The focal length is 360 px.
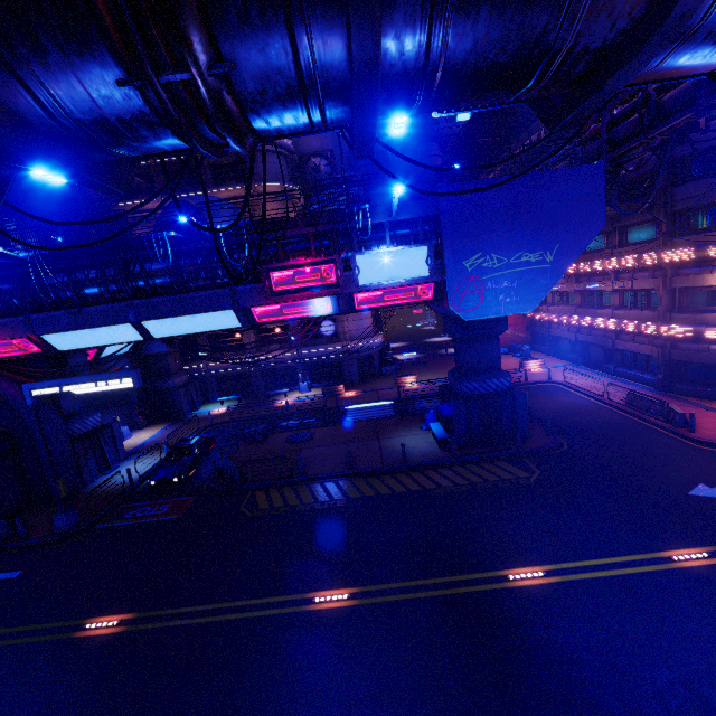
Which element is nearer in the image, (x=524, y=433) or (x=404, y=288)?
(x=404, y=288)

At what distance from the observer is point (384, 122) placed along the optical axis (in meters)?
47.9

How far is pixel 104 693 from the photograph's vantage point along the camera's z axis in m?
9.45

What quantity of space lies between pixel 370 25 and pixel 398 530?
15.3m

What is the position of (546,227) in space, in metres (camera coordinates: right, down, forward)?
(8.48, -5.86, 16.11)

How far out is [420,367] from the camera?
42.1 metres

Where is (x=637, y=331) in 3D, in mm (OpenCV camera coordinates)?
(20248, -1907, 25969)

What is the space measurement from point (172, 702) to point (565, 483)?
15.8m

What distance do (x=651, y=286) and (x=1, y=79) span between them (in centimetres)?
3174

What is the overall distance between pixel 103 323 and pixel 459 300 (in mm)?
16936

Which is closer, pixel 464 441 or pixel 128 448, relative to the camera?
pixel 464 441

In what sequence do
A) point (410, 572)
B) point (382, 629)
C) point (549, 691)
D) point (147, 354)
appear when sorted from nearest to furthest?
1. point (549, 691)
2. point (382, 629)
3. point (410, 572)
4. point (147, 354)

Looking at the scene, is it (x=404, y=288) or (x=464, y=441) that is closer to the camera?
(x=404, y=288)

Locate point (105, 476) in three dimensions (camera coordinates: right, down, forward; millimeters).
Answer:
(-16230, 7593, 23031)

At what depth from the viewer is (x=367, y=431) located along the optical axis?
80.7 ft

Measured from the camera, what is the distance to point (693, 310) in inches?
883

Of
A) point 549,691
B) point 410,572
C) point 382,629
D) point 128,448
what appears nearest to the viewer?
point 549,691

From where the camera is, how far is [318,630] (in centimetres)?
1042

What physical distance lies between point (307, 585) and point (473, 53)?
14028mm

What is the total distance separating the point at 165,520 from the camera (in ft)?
56.6

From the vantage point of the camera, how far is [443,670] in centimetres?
888

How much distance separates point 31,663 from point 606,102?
733 inches

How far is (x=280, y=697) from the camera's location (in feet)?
28.8
